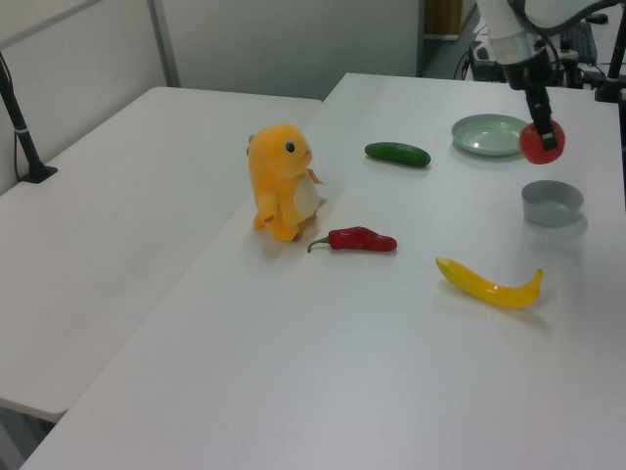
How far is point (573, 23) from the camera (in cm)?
85.7
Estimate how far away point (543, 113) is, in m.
1.013
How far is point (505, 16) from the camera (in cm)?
95.9
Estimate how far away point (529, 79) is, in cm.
101.4
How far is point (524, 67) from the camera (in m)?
1.030
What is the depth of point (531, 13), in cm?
85.5
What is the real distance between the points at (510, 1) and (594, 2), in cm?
14.8
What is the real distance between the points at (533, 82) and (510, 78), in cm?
4.0
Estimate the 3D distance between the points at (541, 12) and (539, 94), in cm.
20.4
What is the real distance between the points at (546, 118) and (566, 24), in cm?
19.5
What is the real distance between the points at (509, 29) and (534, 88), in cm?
11.5
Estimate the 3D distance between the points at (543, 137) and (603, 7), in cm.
27.9
